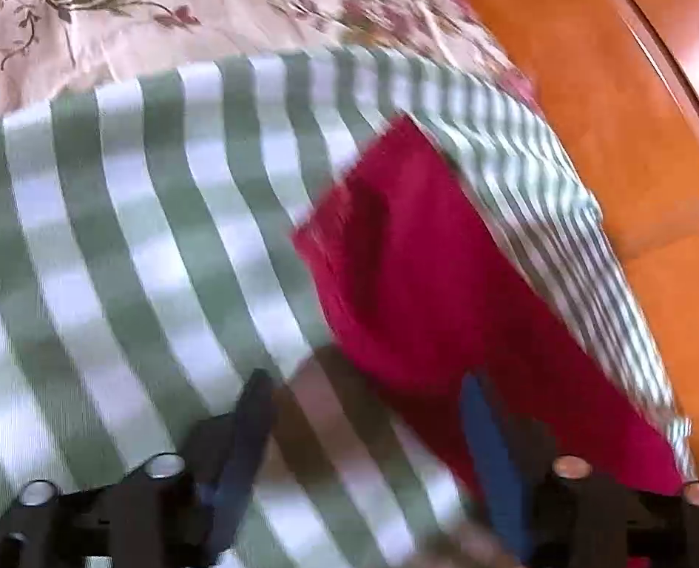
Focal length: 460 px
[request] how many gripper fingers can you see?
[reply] there are two gripper fingers in view.
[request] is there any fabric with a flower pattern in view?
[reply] yes, there's some pale floral fabric along the top.
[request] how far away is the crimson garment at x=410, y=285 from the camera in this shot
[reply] 0.162m
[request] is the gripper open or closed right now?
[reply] it's open, with a clear gap between its jaws.
